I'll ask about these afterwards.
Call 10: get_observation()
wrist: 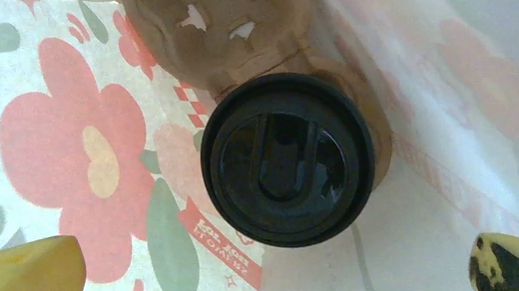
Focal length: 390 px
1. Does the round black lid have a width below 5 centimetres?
no
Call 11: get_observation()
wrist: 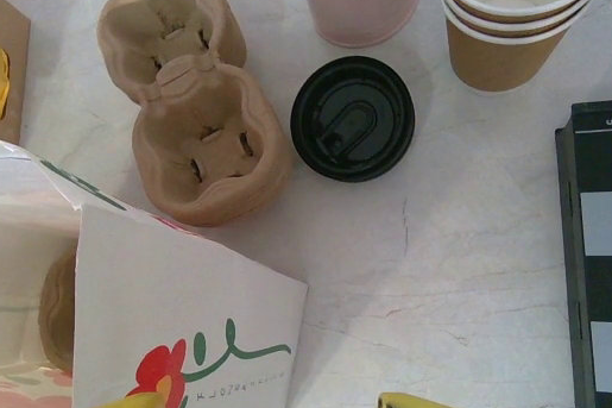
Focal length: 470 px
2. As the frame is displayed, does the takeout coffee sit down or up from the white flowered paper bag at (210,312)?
up
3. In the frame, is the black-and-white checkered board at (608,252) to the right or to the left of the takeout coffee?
right
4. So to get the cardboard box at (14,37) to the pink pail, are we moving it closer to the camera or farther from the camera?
closer
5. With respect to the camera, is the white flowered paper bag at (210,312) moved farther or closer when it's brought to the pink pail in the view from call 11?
farther
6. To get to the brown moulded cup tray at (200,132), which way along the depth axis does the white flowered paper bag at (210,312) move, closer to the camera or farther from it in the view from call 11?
farther
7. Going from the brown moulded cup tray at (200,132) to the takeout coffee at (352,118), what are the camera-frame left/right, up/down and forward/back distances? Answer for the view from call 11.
right: 11.9 centimetres; up: 0.7 centimetres; back: 1.8 centimetres
